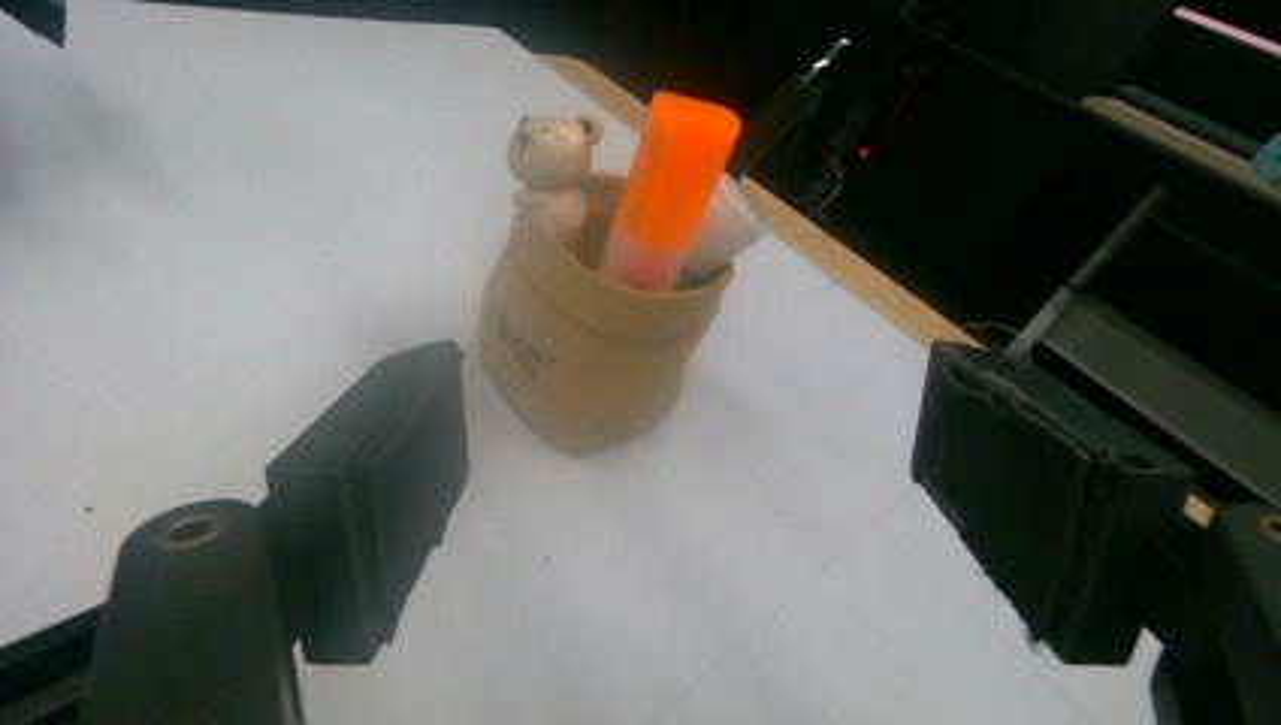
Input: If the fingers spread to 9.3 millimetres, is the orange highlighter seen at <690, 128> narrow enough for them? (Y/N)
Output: N.
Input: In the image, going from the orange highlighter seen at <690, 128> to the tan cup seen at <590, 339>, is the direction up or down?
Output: down
